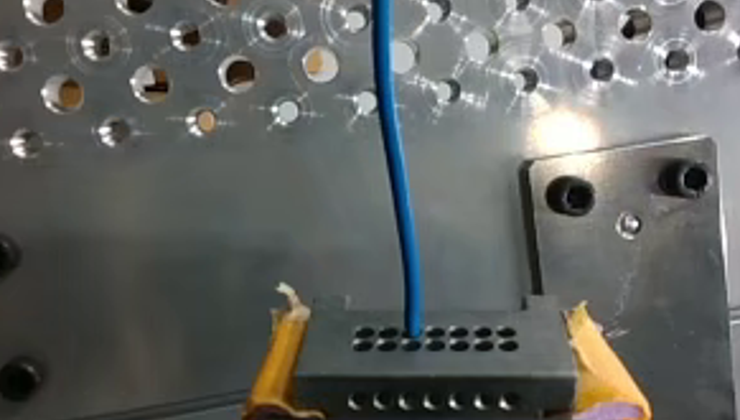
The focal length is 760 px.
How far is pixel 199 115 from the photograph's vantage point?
7.41 inches

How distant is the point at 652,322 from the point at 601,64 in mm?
68

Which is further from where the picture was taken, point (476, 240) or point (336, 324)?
point (476, 240)

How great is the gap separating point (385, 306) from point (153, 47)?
84 mm

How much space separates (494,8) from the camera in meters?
0.189

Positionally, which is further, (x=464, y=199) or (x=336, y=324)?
(x=464, y=199)

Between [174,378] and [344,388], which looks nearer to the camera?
[344,388]

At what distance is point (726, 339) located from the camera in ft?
0.650

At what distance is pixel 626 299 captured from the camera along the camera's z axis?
0.196 m

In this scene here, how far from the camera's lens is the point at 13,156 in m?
0.185

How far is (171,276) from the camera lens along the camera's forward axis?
0.191m

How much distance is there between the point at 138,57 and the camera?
7.27 inches

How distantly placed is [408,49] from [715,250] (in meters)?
0.095

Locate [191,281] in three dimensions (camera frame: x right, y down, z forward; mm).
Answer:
(-44, 18, 191)

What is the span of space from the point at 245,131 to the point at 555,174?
78 mm

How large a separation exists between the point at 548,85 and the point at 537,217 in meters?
0.034

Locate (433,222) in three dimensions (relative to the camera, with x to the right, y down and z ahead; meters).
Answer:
(0.016, 0.003, 0.194)

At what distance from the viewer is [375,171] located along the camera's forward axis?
192 millimetres

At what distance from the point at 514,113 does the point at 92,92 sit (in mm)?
101

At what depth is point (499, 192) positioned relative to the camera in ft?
0.638

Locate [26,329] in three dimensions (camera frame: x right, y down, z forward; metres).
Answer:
(-0.082, 0.029, 0.190)
